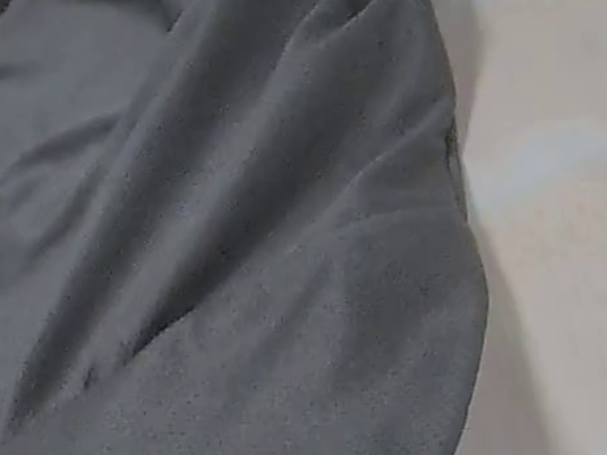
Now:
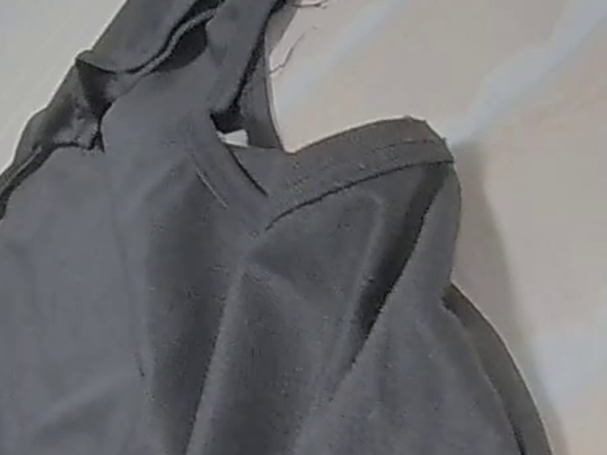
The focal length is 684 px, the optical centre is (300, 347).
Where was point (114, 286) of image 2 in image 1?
[104, 86]
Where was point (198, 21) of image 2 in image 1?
out of view
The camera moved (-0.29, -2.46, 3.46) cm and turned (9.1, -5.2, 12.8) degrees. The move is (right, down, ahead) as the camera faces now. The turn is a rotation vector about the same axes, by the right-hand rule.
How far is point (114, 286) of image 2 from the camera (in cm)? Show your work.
Match in image 1: (104, 86)
Lens distortion: too large to triangulate
Depth by eye ≈ 26.6 cm
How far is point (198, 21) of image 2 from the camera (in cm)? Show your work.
Match in image 1: out of view, so can't triangulate
Depth by eye ≈ 28.5 cm
